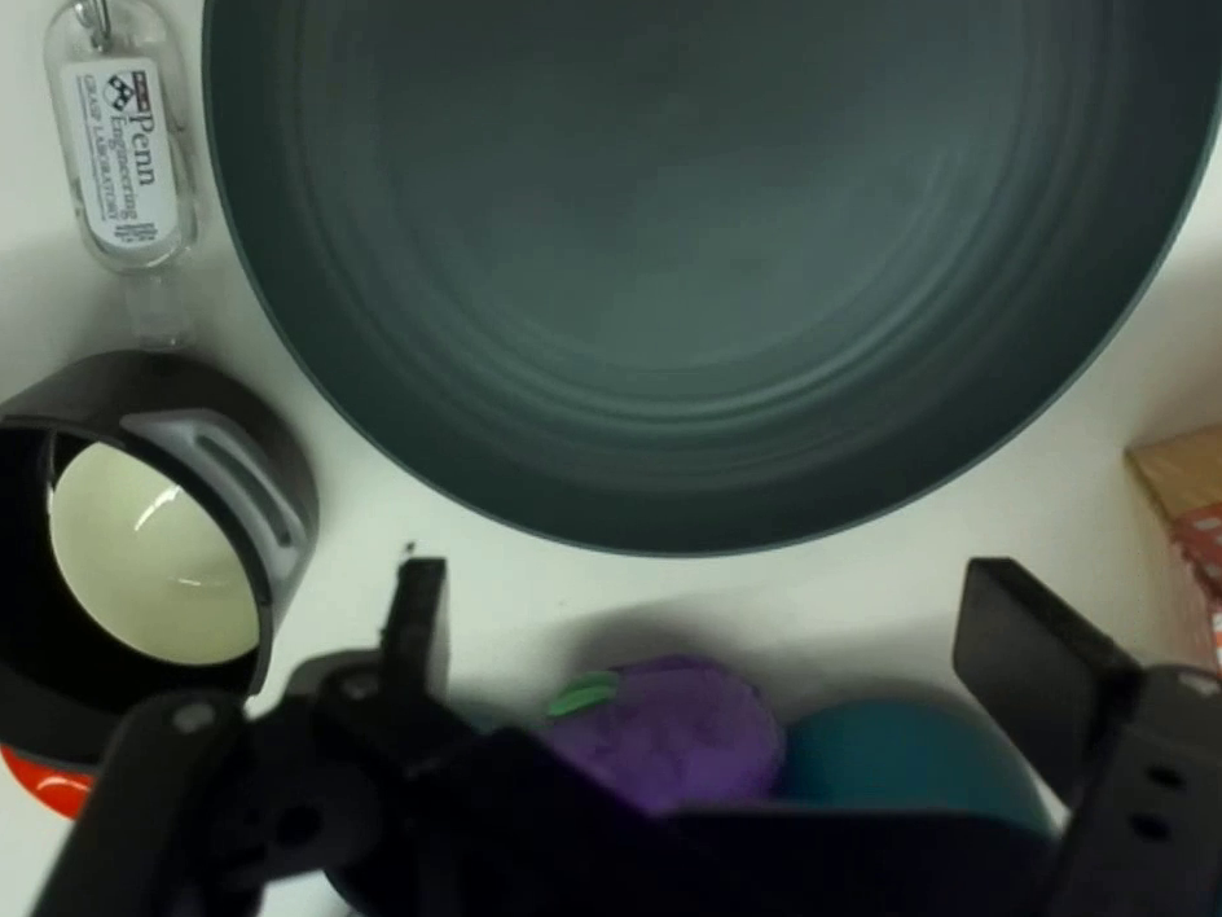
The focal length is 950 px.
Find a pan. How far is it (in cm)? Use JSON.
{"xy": [694, 254], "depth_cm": 28.6}
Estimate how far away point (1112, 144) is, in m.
0.249
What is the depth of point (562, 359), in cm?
30.3
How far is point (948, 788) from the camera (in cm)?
30.9
